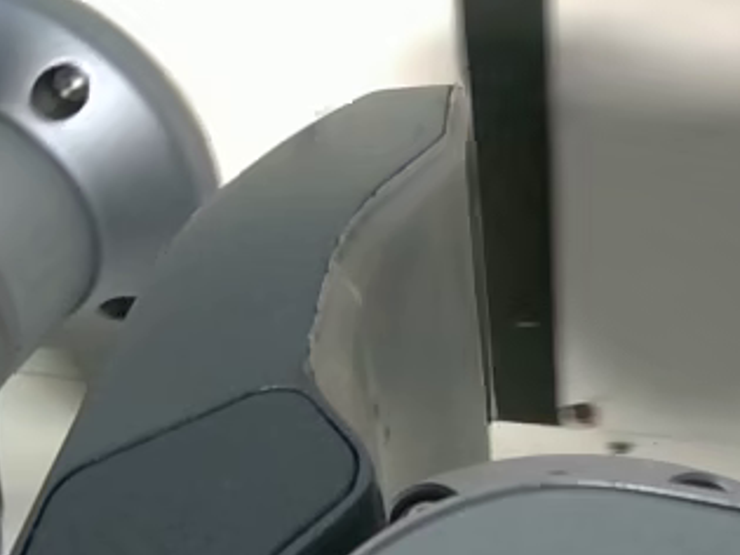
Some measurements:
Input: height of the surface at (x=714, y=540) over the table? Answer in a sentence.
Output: Its height is 5.6 inches.
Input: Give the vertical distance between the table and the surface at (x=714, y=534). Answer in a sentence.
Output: It's 5.6 inches up.
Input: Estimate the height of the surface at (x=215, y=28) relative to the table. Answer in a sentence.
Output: Its height is 0.0 inches.
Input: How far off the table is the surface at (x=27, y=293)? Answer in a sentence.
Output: It's 1.9 inches up.
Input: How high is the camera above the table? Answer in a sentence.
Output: The camera is at 7.2 inches.
